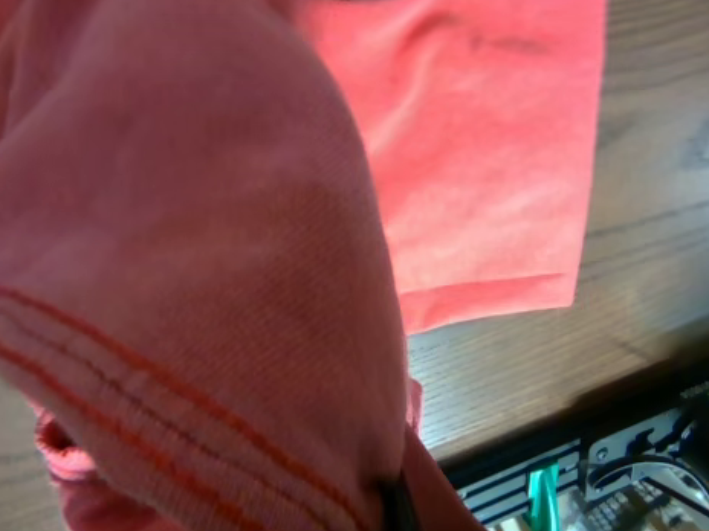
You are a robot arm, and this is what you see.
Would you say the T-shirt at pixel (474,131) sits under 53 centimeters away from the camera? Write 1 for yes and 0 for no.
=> 1
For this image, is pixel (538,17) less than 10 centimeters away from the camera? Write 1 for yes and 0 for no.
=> 0
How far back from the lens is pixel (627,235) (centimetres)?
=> Roughly 28.6 centimeters
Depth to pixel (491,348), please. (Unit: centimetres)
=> Roughly 29.7 centimeters
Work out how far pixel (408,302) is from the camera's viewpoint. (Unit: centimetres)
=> Roughly 24.9 centimeters
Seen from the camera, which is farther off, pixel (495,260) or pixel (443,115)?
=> Pixel (495,260)
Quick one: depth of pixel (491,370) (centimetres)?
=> Roughly 30.5 centimeters
